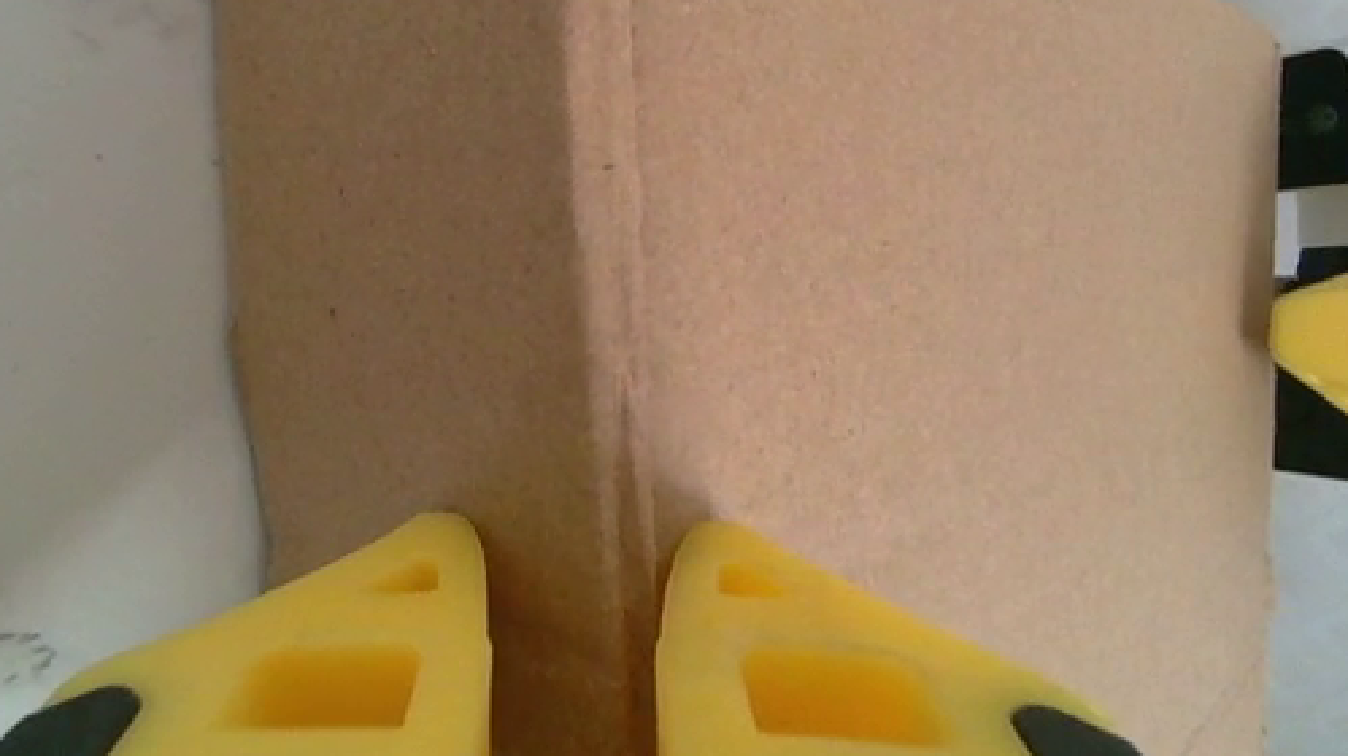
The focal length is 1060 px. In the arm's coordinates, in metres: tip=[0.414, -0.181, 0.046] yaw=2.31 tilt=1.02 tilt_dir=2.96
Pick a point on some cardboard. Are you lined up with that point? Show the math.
Cardboard: at (709, 152)
Going straight down, the gripper lands at: (303, 524)
Offset right in the image ~ 0.007 m
Offset up in the image ~ 0.039 m
Image right, in the arm's axes = (cos(yaw), sin(yaw)) = (cos(2.31), sin(2.31)) = (-0.674, 0.739)
Image up, in the arm's axes = (-sin(yaw), cos(yaw)) = (-0.739, -0.674)
Move = offset right * image right + offset up * image up = 0.007 * (-0.674, 0.739) + 0.039 * (-0.739, -0.674) = (-0.034, -0.021) m
New position = tip + move = (0.414, -0.181) + (-0.034, -0.021) = (0.380, -0.202) m
Length of the move = sqrt((-0.034)**2 + (-0.021)**2) = 0.040 m
Lined up (within 0.02 m)? 0.040 >= 0.02, so no
